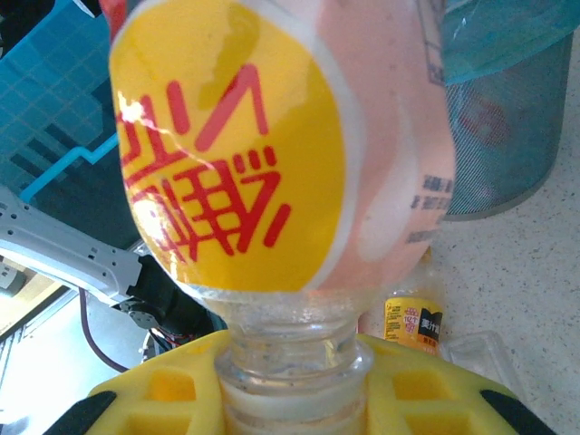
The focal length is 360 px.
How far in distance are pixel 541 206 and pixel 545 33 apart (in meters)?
0.225

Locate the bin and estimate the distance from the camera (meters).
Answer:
(503, 135), 0.350 meters

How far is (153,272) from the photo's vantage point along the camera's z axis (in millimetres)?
499

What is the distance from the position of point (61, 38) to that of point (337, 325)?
0.675m

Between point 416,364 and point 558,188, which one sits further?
point 558,188

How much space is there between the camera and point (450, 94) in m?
0.311

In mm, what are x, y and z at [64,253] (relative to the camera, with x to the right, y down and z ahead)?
(-267, 38, 414)

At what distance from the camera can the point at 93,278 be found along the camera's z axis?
17.32 inches

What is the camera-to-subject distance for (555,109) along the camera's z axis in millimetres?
368

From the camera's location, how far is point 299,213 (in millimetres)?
53

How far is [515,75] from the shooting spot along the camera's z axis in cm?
30.3

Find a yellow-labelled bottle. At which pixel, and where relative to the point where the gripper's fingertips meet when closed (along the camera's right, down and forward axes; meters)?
(413, 323), offset (0.122, 0.068, 0.263)

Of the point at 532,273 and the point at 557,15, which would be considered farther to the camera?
the point at 532,273

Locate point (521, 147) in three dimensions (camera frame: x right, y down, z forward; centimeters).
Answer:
(24.1, -7.7, 36.8)

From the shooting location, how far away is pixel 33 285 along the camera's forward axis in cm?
91.7

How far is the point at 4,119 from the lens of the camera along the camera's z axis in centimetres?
55.6

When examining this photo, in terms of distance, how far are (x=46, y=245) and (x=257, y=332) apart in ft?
1.428

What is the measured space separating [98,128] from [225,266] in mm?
721

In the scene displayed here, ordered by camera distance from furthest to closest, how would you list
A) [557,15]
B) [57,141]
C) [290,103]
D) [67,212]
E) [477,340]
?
[67,212] > [57,141] > [477,340] > [557,15] > [290,103]
